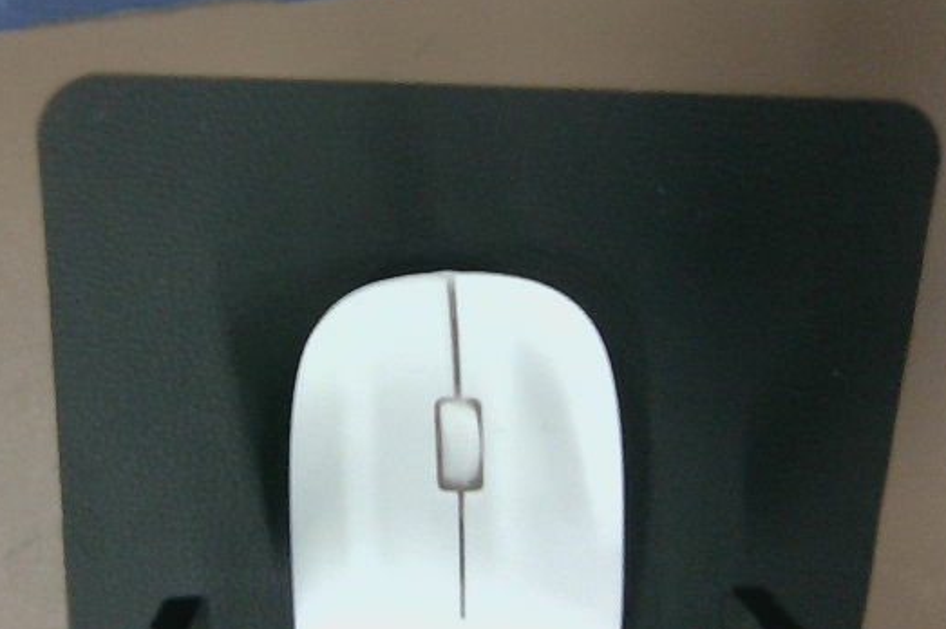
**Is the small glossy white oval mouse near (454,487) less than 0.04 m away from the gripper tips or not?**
Yes.

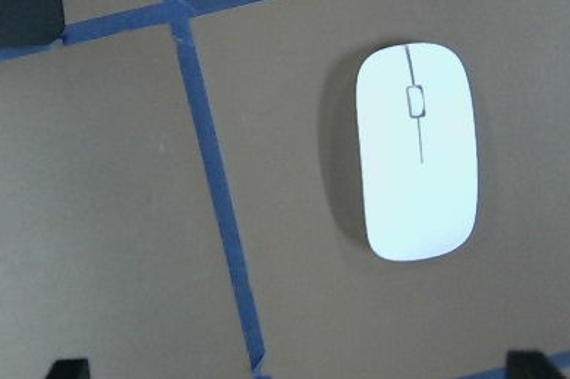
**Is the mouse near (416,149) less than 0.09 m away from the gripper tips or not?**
No.

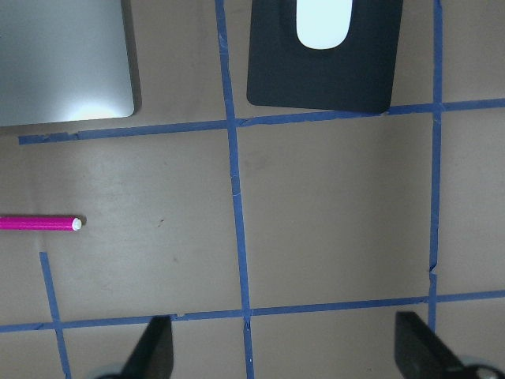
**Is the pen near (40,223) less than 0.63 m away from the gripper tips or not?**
Yes.

